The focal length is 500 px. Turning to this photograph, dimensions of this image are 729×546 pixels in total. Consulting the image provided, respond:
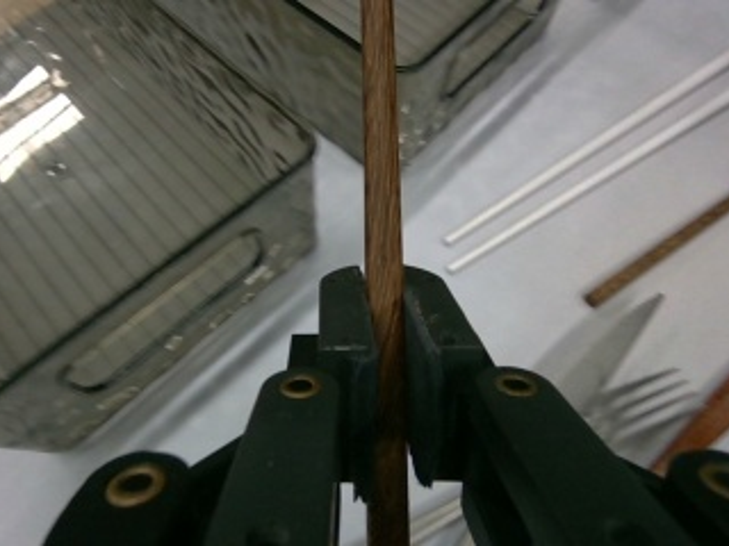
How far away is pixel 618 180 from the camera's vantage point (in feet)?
0.86

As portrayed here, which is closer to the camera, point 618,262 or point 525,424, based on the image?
point 525,424

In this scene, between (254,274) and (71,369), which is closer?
(71,369)

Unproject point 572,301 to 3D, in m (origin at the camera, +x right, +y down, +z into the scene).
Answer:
(0.097, 0.013, 0.236)

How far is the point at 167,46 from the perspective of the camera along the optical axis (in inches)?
8.72

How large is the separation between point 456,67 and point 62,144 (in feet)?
0.68

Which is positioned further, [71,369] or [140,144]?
[140,144]

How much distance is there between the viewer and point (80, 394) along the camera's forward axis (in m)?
0.17

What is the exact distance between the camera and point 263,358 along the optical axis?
0.722 feet

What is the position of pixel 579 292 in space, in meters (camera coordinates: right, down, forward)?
(0.101, 0.009, 0.238)

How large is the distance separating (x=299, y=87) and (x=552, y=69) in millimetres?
148

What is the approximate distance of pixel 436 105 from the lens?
0.23m

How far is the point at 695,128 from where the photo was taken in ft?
0.91

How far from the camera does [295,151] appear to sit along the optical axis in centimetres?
19.2

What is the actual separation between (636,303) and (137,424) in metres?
0.23

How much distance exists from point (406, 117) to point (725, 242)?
0.17 m

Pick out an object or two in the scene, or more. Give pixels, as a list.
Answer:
- dark brown chopstick [381, 137]

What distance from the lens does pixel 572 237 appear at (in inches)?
9.79
